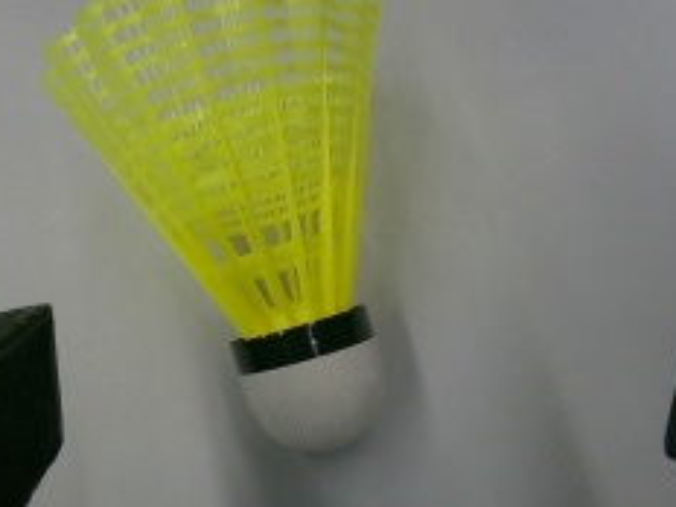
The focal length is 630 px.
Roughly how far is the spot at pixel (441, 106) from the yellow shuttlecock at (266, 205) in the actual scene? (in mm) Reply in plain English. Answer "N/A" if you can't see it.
The straight-line distance between the spot at pixel (441, 106) and the yellow shuttlecock at (266, 205) is 59 millimeters.
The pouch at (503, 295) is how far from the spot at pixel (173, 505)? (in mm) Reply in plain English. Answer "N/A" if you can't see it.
N/A
